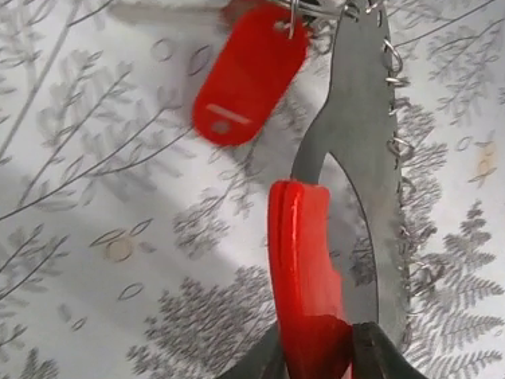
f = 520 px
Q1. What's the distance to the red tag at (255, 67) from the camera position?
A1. 16.3 centimeters

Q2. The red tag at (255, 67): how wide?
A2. 2.2 centimeters

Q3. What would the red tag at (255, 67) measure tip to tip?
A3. 4.7 centimeters

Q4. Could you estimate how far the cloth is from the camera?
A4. 15.7 centimeters

